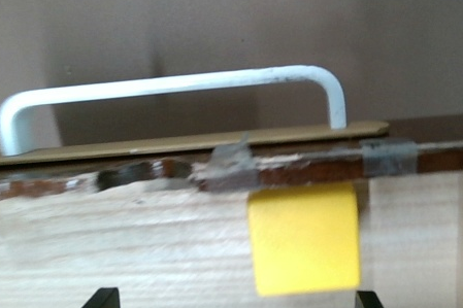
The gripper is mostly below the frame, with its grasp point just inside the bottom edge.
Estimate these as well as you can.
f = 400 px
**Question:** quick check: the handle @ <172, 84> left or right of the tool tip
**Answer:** left

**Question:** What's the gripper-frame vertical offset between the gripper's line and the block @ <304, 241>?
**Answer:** up by 1.8 cm

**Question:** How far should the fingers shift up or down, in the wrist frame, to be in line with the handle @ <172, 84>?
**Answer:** up by 8.9 cm

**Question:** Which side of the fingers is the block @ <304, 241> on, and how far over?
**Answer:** right by 2.8 cm

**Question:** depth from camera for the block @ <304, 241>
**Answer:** about 18.2 cm

